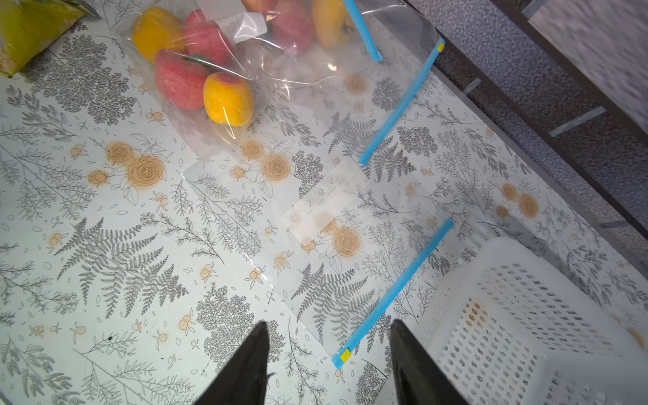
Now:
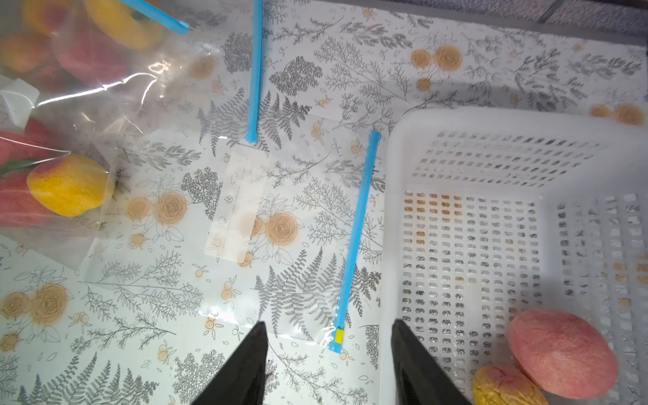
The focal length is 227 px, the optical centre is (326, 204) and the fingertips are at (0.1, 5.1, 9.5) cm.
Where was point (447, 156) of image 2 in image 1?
[501, 280]
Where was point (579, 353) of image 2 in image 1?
out of view
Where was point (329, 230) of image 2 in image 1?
[380, 268]
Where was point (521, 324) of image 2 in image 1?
out of view
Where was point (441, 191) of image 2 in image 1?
[476, 299]
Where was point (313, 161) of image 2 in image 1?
[396, 209]
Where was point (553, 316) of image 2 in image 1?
out of view
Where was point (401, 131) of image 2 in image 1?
[494, 245]
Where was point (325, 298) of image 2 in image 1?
[349, 318]
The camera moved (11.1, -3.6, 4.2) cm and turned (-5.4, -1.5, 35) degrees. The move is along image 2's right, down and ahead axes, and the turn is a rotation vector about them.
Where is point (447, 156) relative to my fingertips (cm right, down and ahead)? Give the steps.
In image 1: (501, 280)
Lens distortion: small
Corrected for the turn = (501, 280) rotated by (5.4, 1.5, -35) degrees = (516, 143)
Disparity in x = 516 - 447 = 69 px
Pixels from centre = 516 - 326 = 190 px
Depth = (focal length * move right - pixels from centre * move ahead) / disparity = (227 * 11.1 - 190 * 4.2) / 69 = (2519.7 - 798) / 69 = 1721.7 / 69 = 25.0 cm
Right of the camera ~ 13.3 cm
Down from the camera ~ -4.8 cm
From the fingertips = (right, down, depth) - fingertips = (13.3, -4.8, 25.0) - (0.1, 5.1, 9.5) = (13.2, -9.9, 15.5) cm
Between the fingers? no
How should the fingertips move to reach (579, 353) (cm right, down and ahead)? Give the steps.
In image 1: out of view, so can't triangulate
Depth ~ 20.3 cm
Right of the camera ~ 22.7 cm
Down from the camera ~ 12.6 cm
From the fingertips = (right, down, depth) - fingertips = (22.7, 12.6, 20.3) - (0.1, 5.1, 9.5) = (22.6, 7.5, 10.8) cm
Between the fingers? no
